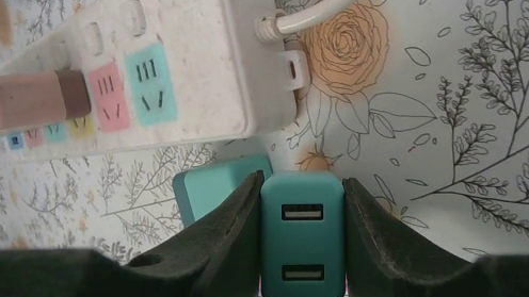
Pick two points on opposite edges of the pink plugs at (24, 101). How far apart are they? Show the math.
True size ≈ 2.8 cm
Opposite edges: (19, 75), (30, 129)
Size in the image = √((30 - 19)² + (129 - 75)²) = 55 px
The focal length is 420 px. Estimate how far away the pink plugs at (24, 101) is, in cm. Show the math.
Depth = focal length × true size / size in the image = 420 × 2.8 / 55 = 21.4 cm
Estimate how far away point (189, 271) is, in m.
0.065
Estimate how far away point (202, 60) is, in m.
0.163
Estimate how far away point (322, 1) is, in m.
0.147
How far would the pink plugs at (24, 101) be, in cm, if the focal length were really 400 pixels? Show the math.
Depth = focal length × true size / size in the image = 400 × 2.8 / 55 = 20.4 cm
